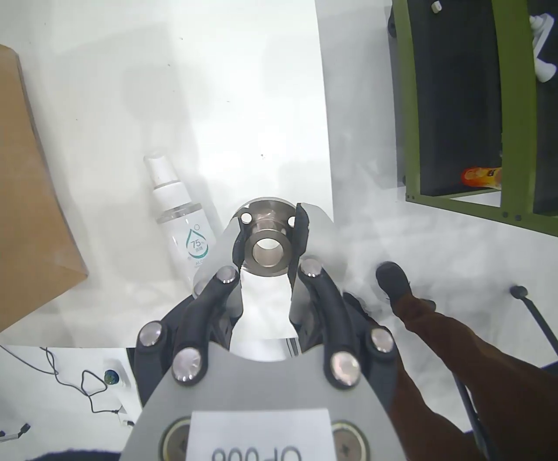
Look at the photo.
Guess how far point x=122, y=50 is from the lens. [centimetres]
16.7 centimetres
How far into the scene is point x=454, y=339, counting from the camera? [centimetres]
54.0 centimetres
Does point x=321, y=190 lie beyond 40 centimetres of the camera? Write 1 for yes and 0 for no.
0
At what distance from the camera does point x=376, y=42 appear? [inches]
25.7 inches
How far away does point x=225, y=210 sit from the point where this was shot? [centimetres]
19.5 centimetres
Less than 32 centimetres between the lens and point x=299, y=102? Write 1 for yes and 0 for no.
1
